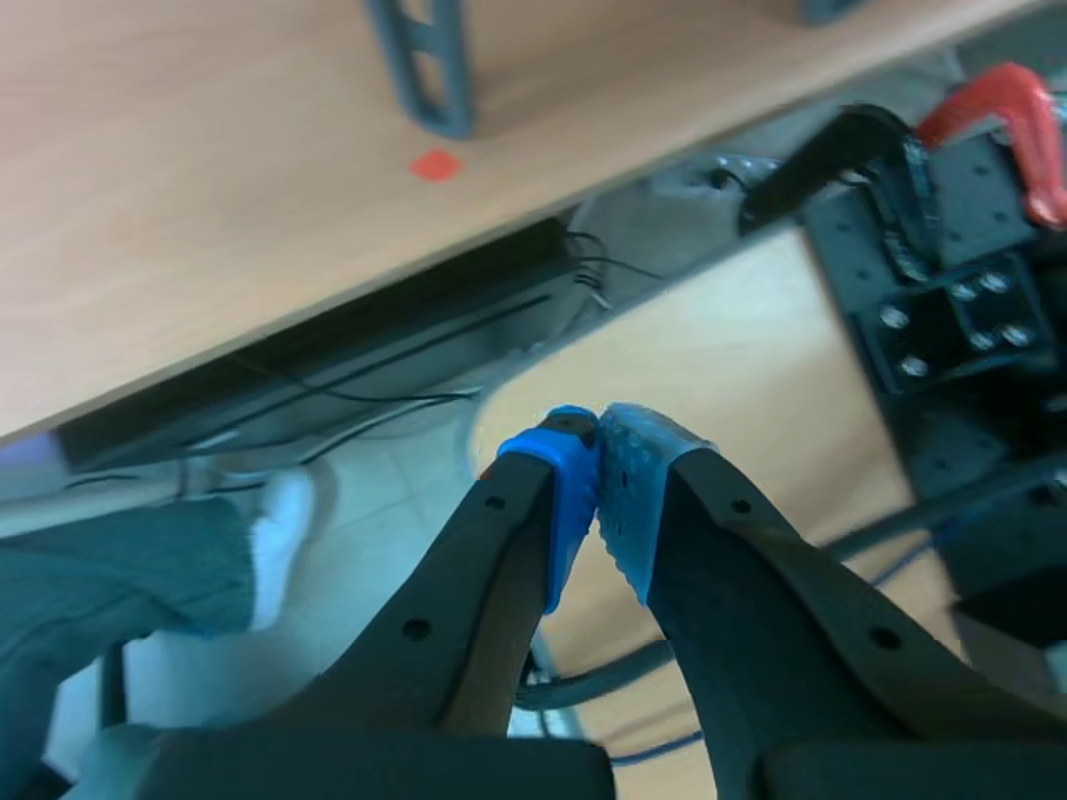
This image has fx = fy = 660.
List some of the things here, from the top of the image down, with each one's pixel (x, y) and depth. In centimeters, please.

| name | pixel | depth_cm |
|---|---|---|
| red clamp | [1014, 94] | 37.2 |
| black clamp | [871, 142] | 37.1 |
| red diamond sticker | [434, 165] | 39.6 |

